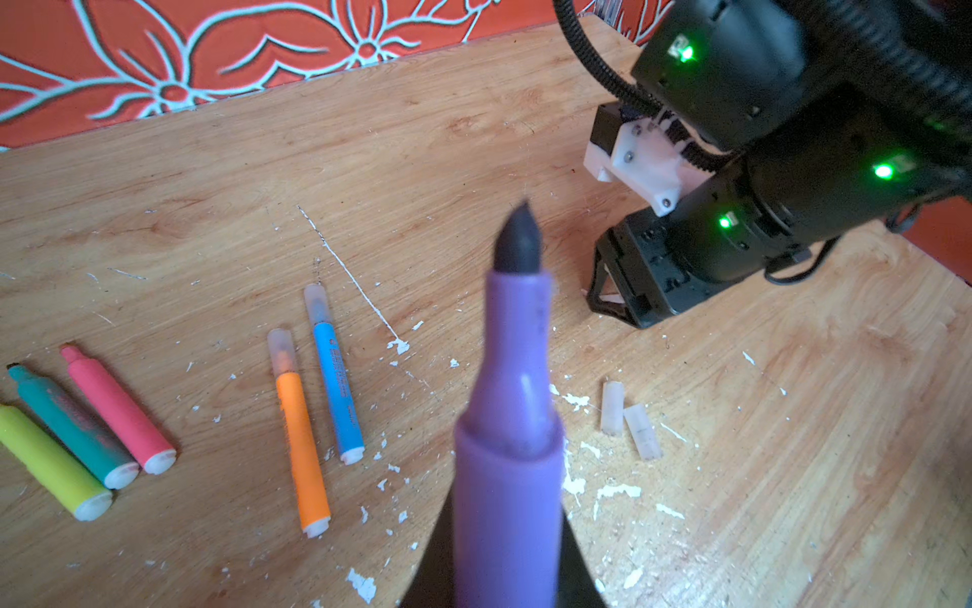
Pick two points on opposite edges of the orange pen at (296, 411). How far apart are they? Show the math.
Real size: about 13.5 cm
Opposite edges: (281, 328), (319, 535)
Size in pixels = sqrt((319 - 281)^2 + (535 - 328)^2) = 210 px
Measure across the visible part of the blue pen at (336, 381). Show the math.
Real size: about 13.6 cm
Opposite edges: (314, 283), (354, 462)
Size in pixels = sqrt((354 - 314)^2 + (462 - 283)^2) = 183 px
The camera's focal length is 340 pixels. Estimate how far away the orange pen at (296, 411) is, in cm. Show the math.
Depth = focal length * real size / size in pixels = 340 * 13.5 / 210 = 21.9 cm
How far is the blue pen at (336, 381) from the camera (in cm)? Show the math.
Depth = focal length * real size / size in pixels = 340 * 13.6 / 183 = 25.3 cm
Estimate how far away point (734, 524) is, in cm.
23.4
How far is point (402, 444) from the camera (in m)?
0.238
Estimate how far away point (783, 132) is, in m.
0.153
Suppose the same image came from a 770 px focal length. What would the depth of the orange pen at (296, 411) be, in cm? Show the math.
Depth = focal length * real size / size in pixels = 770 * 13.5 / 210 = 49.5 cm
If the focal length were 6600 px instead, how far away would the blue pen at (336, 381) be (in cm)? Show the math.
Depth = focal length * real size / size in pixels = 6600 * 13.6 / 183 = 490.5 cm
